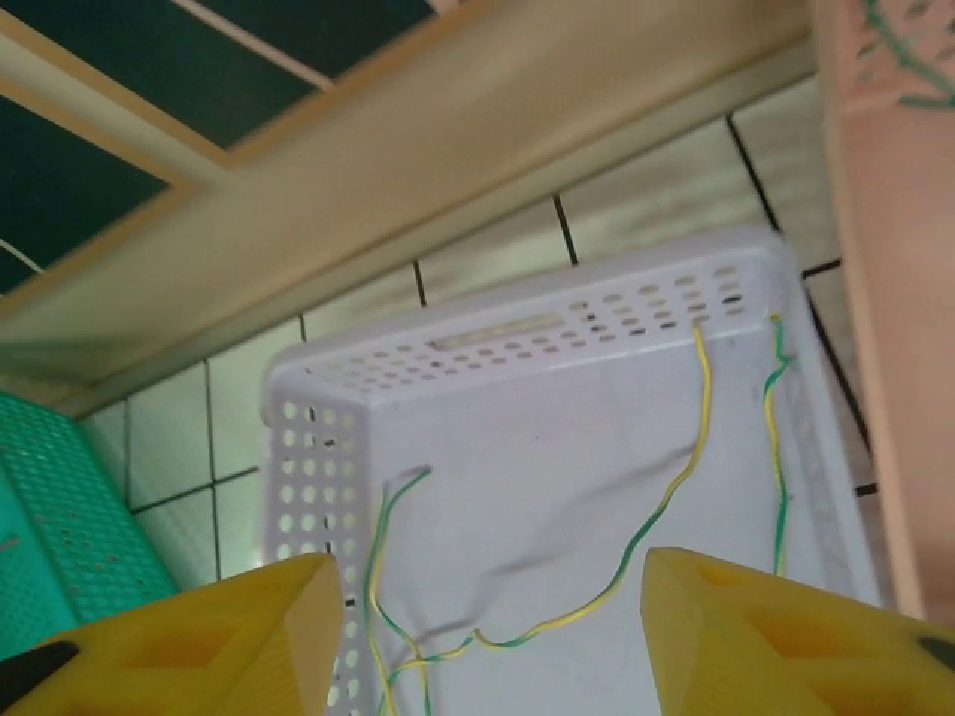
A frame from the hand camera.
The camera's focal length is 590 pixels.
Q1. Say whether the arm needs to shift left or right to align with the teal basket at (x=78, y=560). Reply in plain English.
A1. Looks like left.

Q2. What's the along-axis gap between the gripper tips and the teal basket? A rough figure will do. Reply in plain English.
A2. Estimated 20 cm.

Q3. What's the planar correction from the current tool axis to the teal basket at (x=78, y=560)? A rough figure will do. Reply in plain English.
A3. It's 25 cm to the left and 20 cm down.

